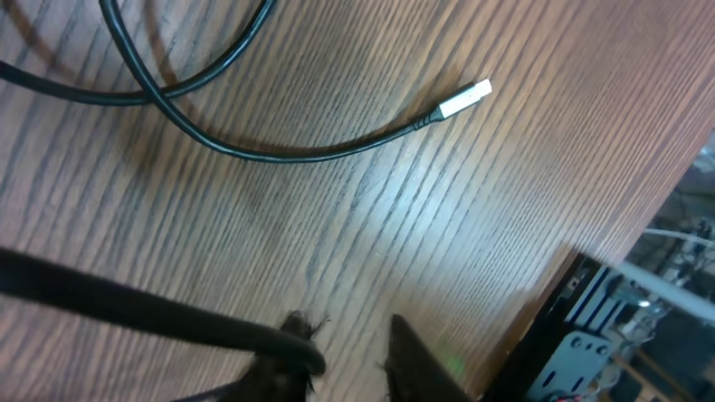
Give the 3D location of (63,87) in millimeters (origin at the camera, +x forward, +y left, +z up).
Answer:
(130, 105, 40)

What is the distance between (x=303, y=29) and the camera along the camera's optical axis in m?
0.16

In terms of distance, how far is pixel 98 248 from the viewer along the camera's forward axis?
0.16m

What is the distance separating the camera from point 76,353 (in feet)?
0.57

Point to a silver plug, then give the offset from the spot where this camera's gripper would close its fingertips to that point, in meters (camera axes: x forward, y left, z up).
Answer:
[479, 92], offset (0.091, -0.065, 0.090)

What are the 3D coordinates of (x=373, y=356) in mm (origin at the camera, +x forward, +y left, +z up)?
(245, -13, -107)

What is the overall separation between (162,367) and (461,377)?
218 millimetres

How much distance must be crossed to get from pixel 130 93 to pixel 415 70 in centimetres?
12.8

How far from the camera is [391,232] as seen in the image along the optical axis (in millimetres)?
214

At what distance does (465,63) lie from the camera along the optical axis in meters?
0.19

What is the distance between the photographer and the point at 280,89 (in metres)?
0.16

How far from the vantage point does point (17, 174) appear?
0.464ft

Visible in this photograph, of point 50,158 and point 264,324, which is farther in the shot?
point 264,324

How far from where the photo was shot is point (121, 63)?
0.14 m

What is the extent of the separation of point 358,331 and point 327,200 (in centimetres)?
9.4

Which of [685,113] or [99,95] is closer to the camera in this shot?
[99,95]

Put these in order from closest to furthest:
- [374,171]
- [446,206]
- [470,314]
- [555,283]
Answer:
1. [374,171]
2. [446,206]
3. [470,314]
4. [555,283]

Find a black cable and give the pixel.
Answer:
(135, 304)

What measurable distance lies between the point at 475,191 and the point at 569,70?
0.300ft
